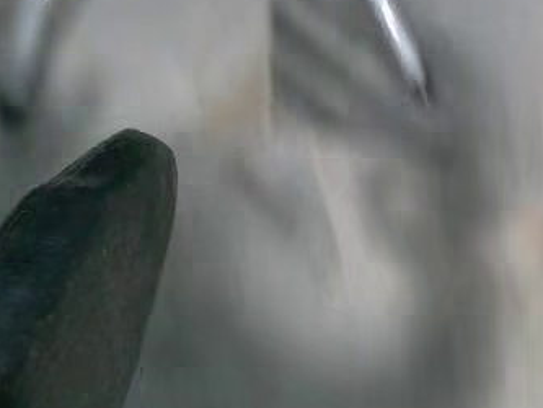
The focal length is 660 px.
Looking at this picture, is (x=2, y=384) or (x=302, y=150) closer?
(x=2, y=384)

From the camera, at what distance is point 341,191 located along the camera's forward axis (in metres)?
0.753

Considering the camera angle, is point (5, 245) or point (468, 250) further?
point (468, 250)

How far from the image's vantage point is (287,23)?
82.5 centimetres

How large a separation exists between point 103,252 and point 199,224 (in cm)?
69.6

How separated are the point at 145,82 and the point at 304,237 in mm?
281

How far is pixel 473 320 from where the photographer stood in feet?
2.284

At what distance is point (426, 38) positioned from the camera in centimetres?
79.3

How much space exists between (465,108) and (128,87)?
414 millimetres

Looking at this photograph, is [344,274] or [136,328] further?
[344,274]

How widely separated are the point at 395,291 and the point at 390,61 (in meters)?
0.276

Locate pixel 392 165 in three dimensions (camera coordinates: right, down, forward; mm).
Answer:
(138, -45, 754)

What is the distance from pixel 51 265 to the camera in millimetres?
67

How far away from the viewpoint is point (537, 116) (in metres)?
0.747

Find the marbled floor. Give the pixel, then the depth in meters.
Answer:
(366, 67), 0.793 meters

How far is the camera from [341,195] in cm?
75.2

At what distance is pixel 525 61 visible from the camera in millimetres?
767

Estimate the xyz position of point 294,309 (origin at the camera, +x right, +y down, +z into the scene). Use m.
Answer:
(0.025, 0.110, 0.728)
